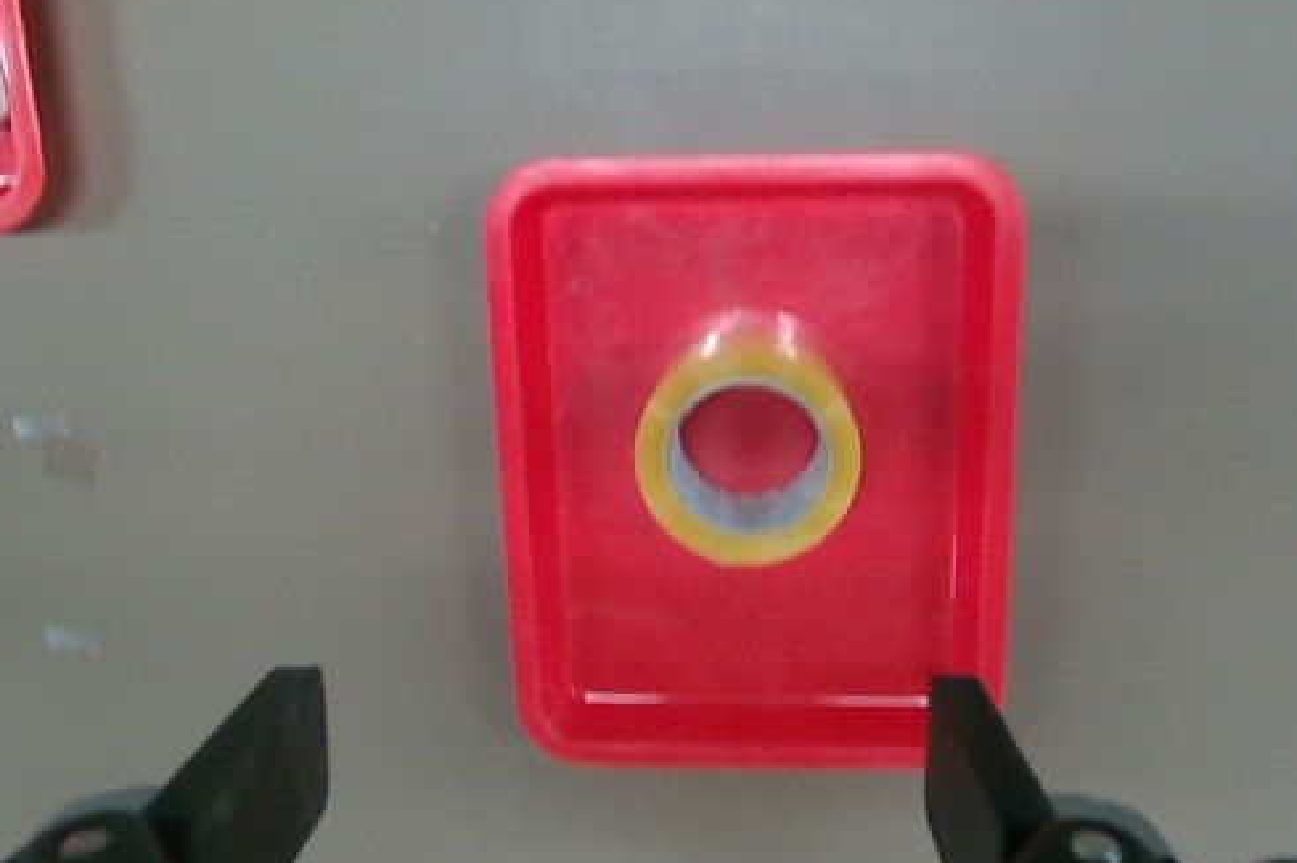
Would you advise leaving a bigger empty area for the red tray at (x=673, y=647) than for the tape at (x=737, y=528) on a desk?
Yes
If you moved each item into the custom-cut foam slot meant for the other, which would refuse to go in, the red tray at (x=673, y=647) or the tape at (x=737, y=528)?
The red tray
